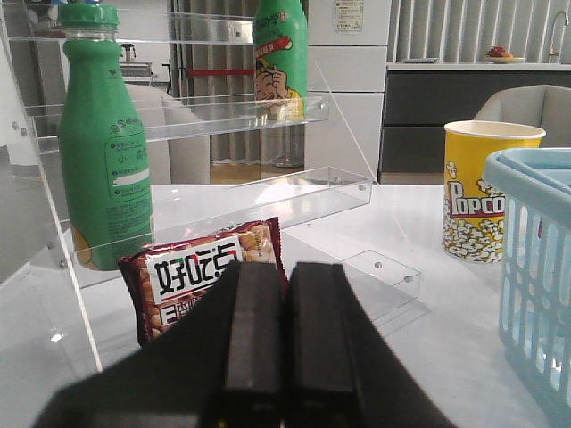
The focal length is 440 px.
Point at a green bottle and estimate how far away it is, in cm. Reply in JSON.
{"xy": [102, 131], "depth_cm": 32.6}
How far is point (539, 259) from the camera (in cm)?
33.6
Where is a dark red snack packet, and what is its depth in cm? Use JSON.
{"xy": [167, 276], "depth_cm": 33.2}
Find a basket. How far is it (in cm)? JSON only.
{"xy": [532, 177], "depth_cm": 31.9}
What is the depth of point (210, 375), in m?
0.066
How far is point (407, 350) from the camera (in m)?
0.424
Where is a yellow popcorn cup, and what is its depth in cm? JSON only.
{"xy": [473, 223], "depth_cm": 58.2}
